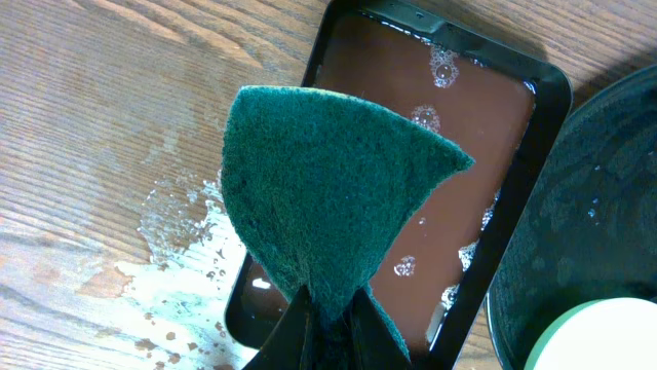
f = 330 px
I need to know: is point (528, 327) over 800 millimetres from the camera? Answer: No
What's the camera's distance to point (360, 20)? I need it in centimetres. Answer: 24.9 centimetres
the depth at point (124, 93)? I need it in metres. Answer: 0.255 metres
